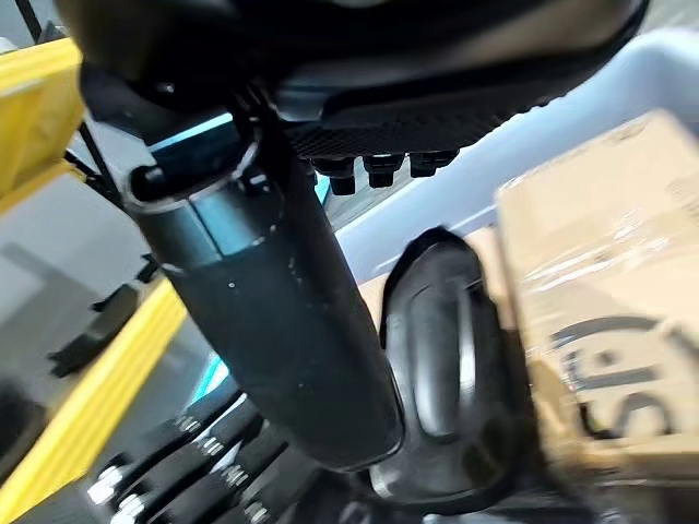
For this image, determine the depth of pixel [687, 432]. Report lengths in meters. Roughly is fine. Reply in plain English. 0.14 metres from the camera.
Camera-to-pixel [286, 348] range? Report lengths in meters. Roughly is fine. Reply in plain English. 0.07 metres, roughly.
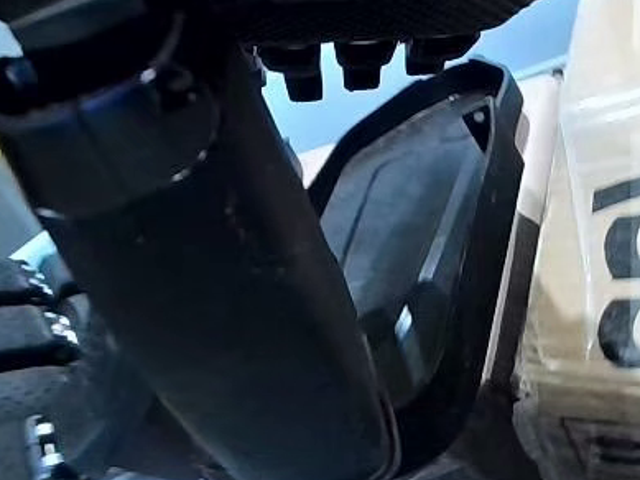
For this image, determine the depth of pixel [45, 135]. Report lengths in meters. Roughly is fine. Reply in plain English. 0.05 metres from the camera.
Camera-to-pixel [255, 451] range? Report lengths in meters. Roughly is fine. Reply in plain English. 0.09 metres, roughly.
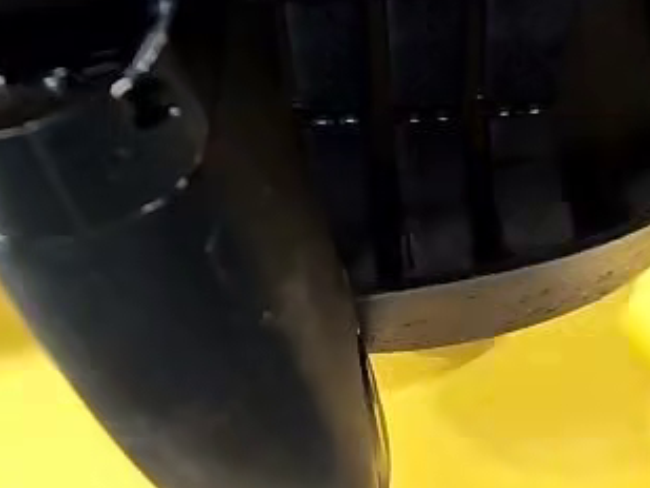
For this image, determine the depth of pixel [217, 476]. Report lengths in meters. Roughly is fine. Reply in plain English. 0.07 metres from the camera.
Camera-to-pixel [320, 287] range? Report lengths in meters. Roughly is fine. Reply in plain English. 0.07 metres, roughly.
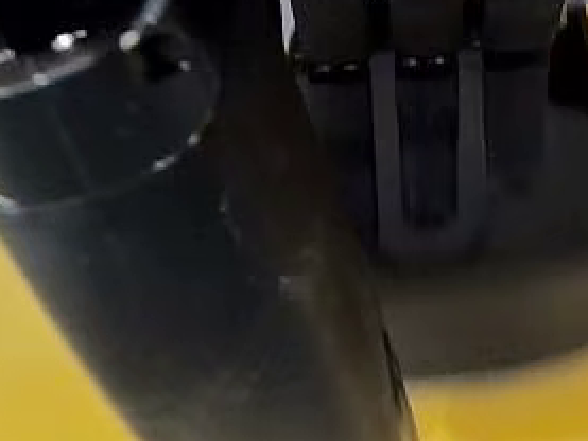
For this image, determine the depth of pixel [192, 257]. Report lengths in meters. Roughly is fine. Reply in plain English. 0.06 metres from the camera.
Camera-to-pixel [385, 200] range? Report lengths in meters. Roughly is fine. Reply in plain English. 0.11 metres, roughly.
